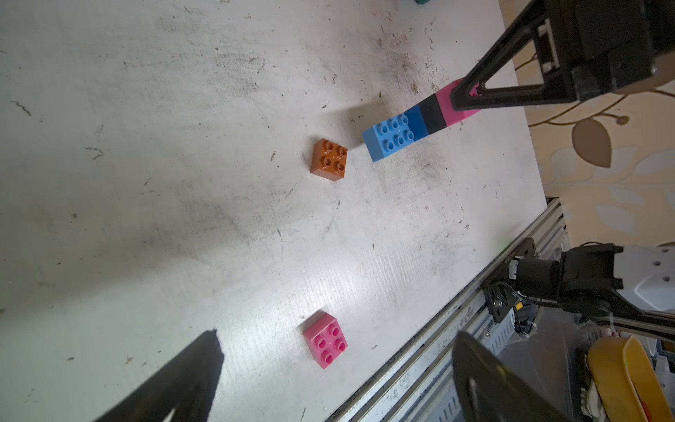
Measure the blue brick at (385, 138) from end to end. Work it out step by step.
Real span ≈ 4.9 cm
Opposite edges: (367, 146), (409, 128)
Apparent span = √((409 - 367)² + (146 - 128)²) = 46 px
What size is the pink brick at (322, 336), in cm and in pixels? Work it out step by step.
Real span ≈ 3.7 cm
Opposite edges: (313, 324), (338, 355)
Apparent span = √((338 - 313)² + (355 - 324)²) = 40 px
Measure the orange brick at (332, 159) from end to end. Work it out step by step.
Real span ≈ 3.4 cm
Opposite edges: (313, 156), (345, 162)
Apparent span = √((345 - 313)² + (162 - 156)²) = 33 px
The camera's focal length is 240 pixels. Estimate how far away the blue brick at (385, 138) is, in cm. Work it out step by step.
Distance from the camera = focal length × real span / apparent span = 240 × 4.9 / 46 = 25.6 cm
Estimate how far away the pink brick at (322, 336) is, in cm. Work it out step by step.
Distance from the camera = focal length × real span / apparent span = 240 × 3.7 / 40 = 22.2 cm
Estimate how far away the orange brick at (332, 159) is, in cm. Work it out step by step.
Distance from the camera = focal length × real span / apparent span = 240 × 3.4 / 33 = 24.7 cm
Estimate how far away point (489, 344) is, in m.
0.38
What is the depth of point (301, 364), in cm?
23.0
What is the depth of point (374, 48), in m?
0.31
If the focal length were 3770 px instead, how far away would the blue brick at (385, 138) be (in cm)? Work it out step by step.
Distance from the camera = focal length × real span / apparent span = 3770 × 4.9 / 46 = 401.6 cm
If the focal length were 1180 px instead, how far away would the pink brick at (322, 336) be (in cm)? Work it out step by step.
Distance from the camera = focal length × real span / apparent span = 1180 × 3.7 / 40 = 109.2 cm
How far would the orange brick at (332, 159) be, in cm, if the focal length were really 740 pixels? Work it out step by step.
Distance from the camera = focal length × real span / apparent span = 740 × 3.4 / 33 = 76.2 cm
